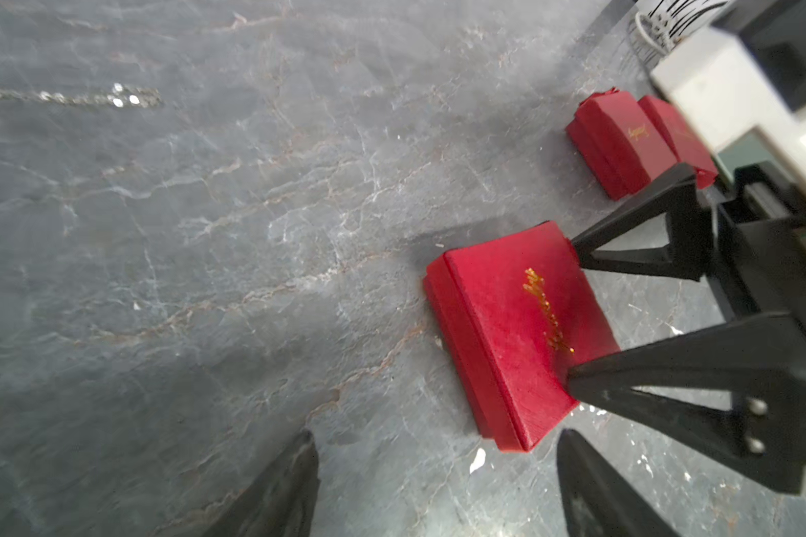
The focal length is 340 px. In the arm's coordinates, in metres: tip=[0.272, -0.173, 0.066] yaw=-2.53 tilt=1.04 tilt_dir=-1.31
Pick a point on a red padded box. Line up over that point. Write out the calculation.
Red padded box: pixel (523, 323)
Going straight down, the gripper lands at: (362, 440)
Gap right in the image ≈ 0.061 m
Gap up in the image ≈ 0.045 m
Image right, in the arm's axes = (cos(yaw), sin(yaw)) = (cos(-2.53), sin(-2.53)) = (-0.819, -0.574)
Image up, in the arm's axes = (-sin(yaw), cos(yaw)) = (0.574, -0.819)
Move = gap right × image right + gap up × image up = 0.061 × (-0.819, -0.574) + 0.045 × (0.574, -0.819) = (-0.024, -0.072) m
Goal = tip + move = (0.272, -0.173) + (-0.024, -0.072) = (0.248, -0.245) m
Length of the move = √((-0.024)² + (-0.072)²) = 0.076 m
Lined up to begin with (within 0.02 m)? 0.076 ≥ 0.02, so no
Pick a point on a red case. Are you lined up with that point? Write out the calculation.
Red case: pixel (625, 144)
Going straight down, the gripper lands at: (362, 440)
Gap right in the image ≈ 0.198 m
Gap up in the image ≈ 0.208 m
Image right, in the arm's axes = (cos(yaw), sin(yaw)) = (cos(-2.53), sin(-2.53)) = (-0.819, -0.574)
Image up, in the arm's axes = (-sin(yaw), cos(yaw)) = (0.574, -0.819)
Move = gap right × image right + gap up × image up = 0.198 × (-0.819, -0.574) + 0.208 × (0.574, -0.819) = (-0.043, -0.284) m
Goal = tip + move = (0.272, -0.173) + (-0.043, -0.284) = (0.229, -0.457) m
Length of the move = √((-0.043)² + (-0.284)²) = 0.287 m
Lined up (within 0.02 m)? 0.287 ≥ 0.02, so no
